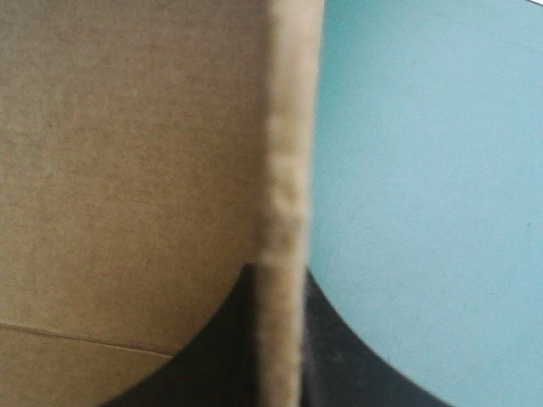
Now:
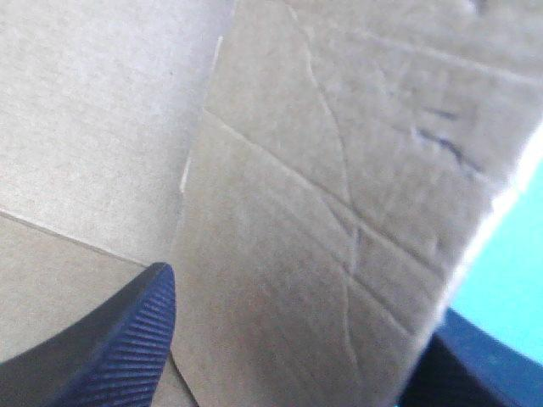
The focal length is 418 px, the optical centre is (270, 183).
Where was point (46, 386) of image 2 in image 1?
on the gripper
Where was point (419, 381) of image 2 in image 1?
on the gripper
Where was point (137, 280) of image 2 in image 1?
on the gripper
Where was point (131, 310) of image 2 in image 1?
on the gripper
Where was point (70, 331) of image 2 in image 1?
on the gripper
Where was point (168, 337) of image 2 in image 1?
on the gripper
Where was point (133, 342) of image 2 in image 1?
on the gripper
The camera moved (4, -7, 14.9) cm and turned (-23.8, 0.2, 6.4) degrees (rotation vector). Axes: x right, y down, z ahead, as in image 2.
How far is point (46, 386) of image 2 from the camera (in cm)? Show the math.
Match in image 1: it moves with the camera, so can't triangulate
Depth: about 6.3 cm
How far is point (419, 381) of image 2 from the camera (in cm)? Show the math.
Match in image 1: it moves with the camera, so can't triangulate
Depth: about 8.9 cm
